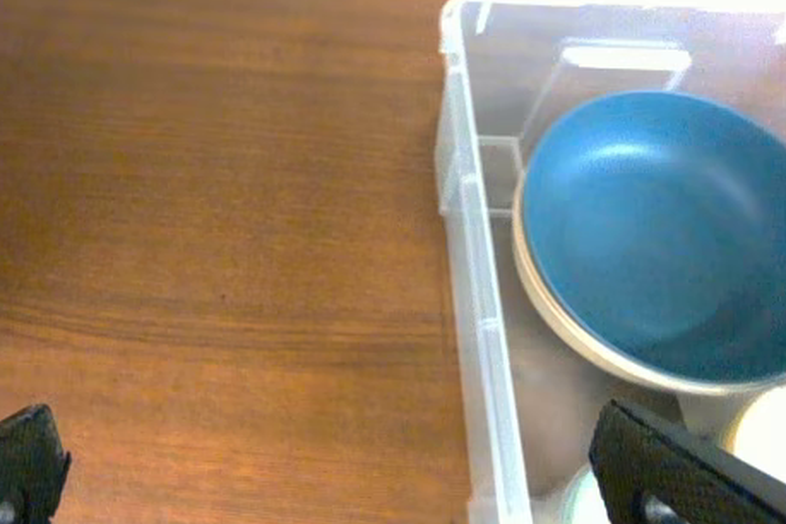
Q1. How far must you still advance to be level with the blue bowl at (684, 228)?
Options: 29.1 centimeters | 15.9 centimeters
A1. 29.1 centimeters

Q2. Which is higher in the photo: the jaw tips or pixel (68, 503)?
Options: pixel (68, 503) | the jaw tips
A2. the jaw tips

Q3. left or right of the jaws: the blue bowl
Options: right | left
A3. right

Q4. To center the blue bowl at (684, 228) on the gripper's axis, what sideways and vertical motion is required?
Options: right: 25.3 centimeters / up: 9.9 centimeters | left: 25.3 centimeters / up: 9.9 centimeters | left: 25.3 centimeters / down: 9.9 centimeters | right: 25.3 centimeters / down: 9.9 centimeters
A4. right: 25.3 centimeters / down: 9.9 centimeters

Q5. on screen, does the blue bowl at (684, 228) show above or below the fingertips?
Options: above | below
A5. above

